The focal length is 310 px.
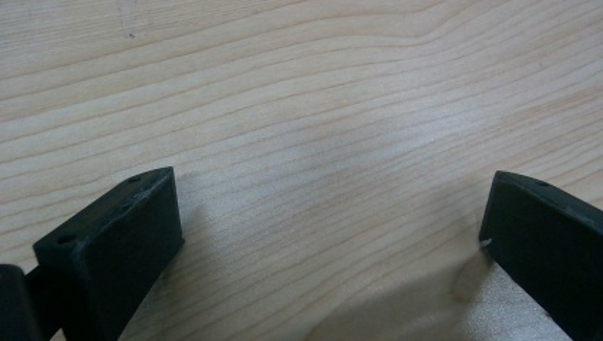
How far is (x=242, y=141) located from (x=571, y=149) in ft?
0.40

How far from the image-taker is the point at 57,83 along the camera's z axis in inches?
4.90

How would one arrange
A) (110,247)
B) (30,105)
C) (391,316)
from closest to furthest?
(110,247) → (391,316) → (30,105)

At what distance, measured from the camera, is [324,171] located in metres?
0.11

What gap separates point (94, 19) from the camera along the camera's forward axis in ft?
0.46

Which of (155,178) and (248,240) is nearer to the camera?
(155,178)

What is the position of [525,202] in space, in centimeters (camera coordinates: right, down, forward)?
(5.3, 0.8, 7.3)

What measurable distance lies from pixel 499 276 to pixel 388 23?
10.9 cm

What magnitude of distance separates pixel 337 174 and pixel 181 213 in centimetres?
5.5

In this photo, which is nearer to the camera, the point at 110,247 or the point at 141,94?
the point at 110,247

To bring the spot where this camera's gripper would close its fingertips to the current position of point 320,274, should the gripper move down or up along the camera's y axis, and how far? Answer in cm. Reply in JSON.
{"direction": "down", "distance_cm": 2.5}

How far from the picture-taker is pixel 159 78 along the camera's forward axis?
125 millimetres

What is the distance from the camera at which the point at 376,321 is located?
0.09 metres

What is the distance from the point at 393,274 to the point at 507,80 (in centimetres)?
9.2

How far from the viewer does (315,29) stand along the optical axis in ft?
0.44

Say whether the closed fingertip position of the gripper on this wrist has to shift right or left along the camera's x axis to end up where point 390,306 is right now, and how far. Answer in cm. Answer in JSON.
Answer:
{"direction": "right", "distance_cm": 1.8}

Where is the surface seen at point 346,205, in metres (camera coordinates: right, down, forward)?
(0.015, 0.012, 0.105)

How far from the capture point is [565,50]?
5.09 inches

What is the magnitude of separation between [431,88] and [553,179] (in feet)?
0.18

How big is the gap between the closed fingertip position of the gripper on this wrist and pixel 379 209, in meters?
0.02

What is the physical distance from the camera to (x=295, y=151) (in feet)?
0.37

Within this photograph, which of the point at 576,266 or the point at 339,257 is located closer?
the point at 576,266

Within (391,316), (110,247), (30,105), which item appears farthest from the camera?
(30,105)

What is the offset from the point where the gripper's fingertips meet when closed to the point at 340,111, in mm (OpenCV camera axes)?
(5, -30, 5)

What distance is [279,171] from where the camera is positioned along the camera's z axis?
4.31 inches

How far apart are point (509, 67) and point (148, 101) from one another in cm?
14.7

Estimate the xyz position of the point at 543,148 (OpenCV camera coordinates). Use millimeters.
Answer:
(90, -8, 113)
